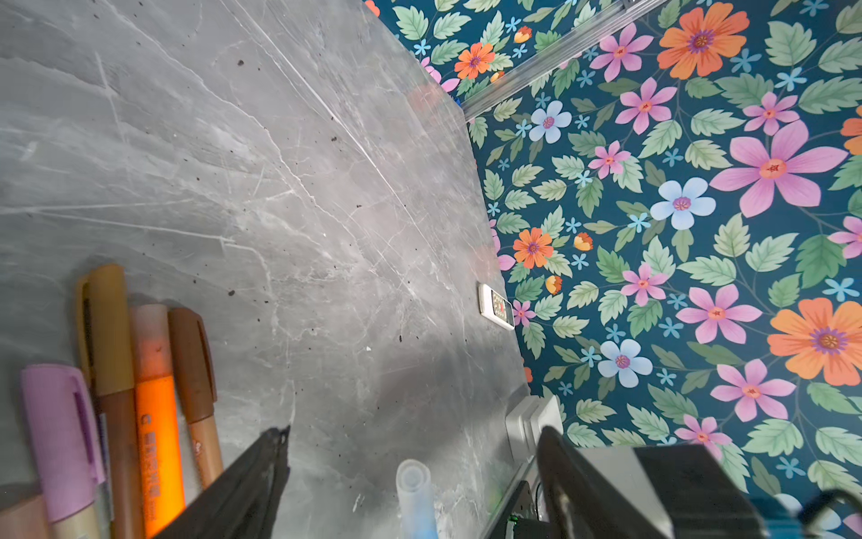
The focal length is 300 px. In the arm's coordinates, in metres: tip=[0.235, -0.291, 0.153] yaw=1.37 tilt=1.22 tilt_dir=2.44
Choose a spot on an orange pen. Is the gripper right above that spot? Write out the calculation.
Orange pen: pixel (154, 378)
Spot straight below the gripper: (211, 451)
Error right in the picture ≈ -0.038 m
Error up in the picture ≈ 0.030 m
Picture right, in the arm's axes = (cos(yaw), sin(yaw)) = (cos(1.37), sin(1.37)) = (0.199, 0.980)
Picture up, in the arm's axes = (-sin(yaw), cos(yaw)) = (-0.980, 0.199)
Move = error right · picture right + error up · picture up = -0.038 · (0.199, 0.980) + 0.030 · (-0.980, 0.199) = (-0.037, -0.031) m
Goal = tip + move = (0.235, -0.291) + (-0.037, -0.031) = (0.198, -0.322) m
Length of the move = √((-0.037)² + (-0.031)²) = 0.048 m
Lined up (within 0.02 m)? 0.048 ≥ 0.02, so no
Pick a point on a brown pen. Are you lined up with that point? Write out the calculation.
Brown pen: pixel (190, 346)
Spot straight below the gripper: (211, 451)
Error right in the picture ≈ -0.027 m
Error up in the picture ≈ 0.048 m
Picture right, in the arm's axes = (cos(yaw), sin(yaw)) = (cos(1.37), sin(1.37)) = (0.199, 0.980)
Picture up, in the arm's axes = (-sin(yaw), cos(yaw)) = (-0.980, 0.199)
Move = error right · picture right + error up · picture up = -0.027 · (0.199, 0.980) + 0.048 · (-0.980, 0.199) = (-0.052, -0.017) m
Goal = tip + move = (0.235, -0.291) + (-0.052, -0.017) = (0.183, -0.308) m
Length of the move = √((-0.052)² + (-0.017)²) = 0.055 m
Lined up (within 0.02 m)? 0.055 ≥ 0.02, so no
